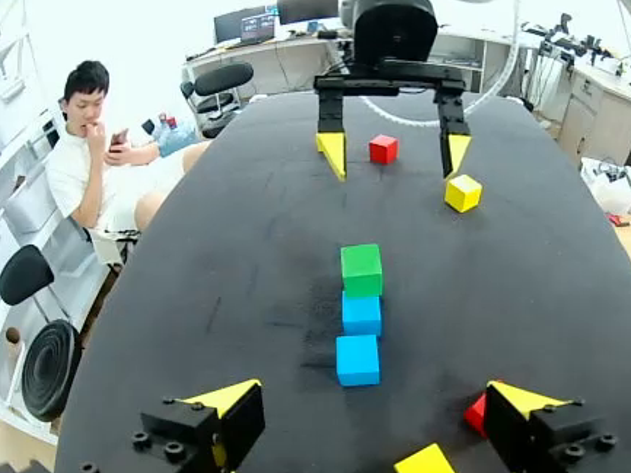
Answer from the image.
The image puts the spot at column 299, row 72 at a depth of 260.4 cm.
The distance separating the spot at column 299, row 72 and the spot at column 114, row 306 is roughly 280.2 cm.
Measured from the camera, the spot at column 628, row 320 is 18.8 cm away.
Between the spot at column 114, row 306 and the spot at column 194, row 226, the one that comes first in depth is the spot at column 114, row 306.
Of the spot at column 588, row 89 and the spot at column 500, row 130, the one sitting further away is the spot at column 588, row 89.
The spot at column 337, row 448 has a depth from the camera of 18.6 cm.
